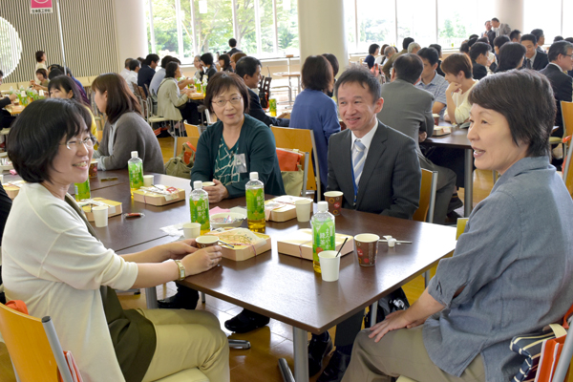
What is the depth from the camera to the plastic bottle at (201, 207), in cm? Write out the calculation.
Opposite edges: (198, 180), (200, 234)
Actual span across the line of sight ≈ 20.6 cm
Apparent span = √((200 - 198)² + (234 - 180)²) = 54 px
Focal length ≈ 520 px
Distance = focal length × actual span / apparent span = 520 × 20.6 / 54 = 198.4 cm
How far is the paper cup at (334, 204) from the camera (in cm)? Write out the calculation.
Opposite edges: (334, 190), (334, 215)
Actual span across the line of sight ≈ 10.1 cm
Apparent span = 215 - 190 = 25 px
Distance = focal length × actual span / apparent span = 520 × 10.1 / 25 = 210.1 cm
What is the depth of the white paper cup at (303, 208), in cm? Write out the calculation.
Opposite edges: (303, 198), (303, 222)
Actual span across the line of sight ≈ 9.6 cm
Apparent span = 222 - 198 = 24 px
Distance = focal length × actual span / apparent span = 520 × 9.6 / 24 = 208.0 cm
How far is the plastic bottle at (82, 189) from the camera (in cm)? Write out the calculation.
Opposite edges: (88, 178), (88, 198)
Actual span across the line of sight ≈ 10.0 cm
Apparent span = 198 - 178 = 20 px
Distance = focal length × actual span / apparent span = 520 × 10.0 / 20 = 260.0 cm
